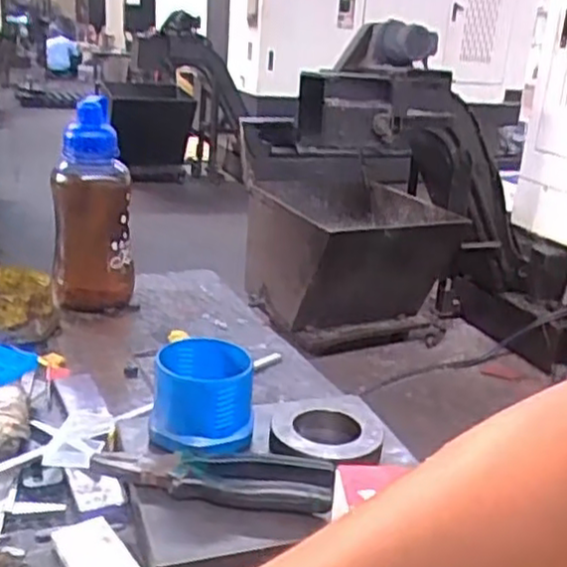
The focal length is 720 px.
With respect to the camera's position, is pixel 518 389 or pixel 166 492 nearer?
pixel 166 492

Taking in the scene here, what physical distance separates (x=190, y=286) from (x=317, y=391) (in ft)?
1.22

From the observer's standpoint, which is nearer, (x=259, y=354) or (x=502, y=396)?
(x=259, y=354)

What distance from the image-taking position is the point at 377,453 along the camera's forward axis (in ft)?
2.01

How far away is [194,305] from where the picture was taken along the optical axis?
3.389 feet

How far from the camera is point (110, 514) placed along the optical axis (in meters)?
0.58

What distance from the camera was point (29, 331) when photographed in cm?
87.3

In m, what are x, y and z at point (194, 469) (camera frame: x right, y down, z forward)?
(-0.070, 0.145, 0.565)

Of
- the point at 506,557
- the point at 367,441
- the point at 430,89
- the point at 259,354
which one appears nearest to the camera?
the point at 506,557

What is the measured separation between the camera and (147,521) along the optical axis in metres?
0.54

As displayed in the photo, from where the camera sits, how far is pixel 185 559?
50.2 centimetres

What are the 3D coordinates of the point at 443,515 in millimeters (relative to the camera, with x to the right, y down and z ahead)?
(52, 75, 232)

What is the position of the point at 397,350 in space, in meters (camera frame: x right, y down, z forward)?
(0.444, 0.259, 2.807)

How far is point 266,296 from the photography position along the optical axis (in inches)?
116.13

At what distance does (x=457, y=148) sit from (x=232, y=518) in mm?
2293

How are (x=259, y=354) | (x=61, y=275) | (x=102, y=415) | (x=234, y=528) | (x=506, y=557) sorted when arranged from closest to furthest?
(x=506, y=557)
(x=234, y=528)
(x=102, y=415)
(x=259, y=354)
(x=61, y=275)

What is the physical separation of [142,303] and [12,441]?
411 millimetres

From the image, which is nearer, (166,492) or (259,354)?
(166,492)

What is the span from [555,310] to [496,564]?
8.708 feet

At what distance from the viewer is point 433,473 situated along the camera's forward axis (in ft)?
0.84

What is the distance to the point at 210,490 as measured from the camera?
554mm

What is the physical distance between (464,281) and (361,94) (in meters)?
0.85
